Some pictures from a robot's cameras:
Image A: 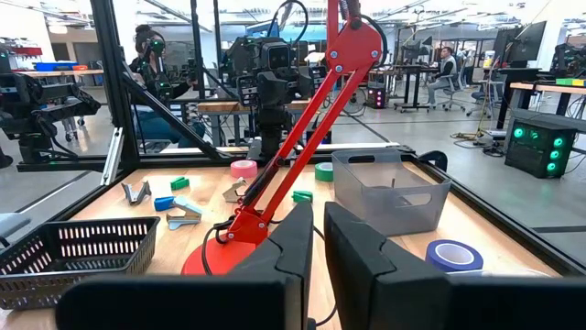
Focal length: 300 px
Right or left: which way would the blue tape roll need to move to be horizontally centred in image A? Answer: Left.
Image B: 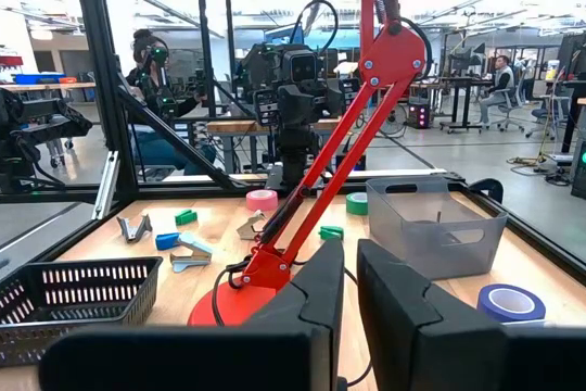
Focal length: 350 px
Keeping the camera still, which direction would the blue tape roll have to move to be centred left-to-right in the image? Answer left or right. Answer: Left.
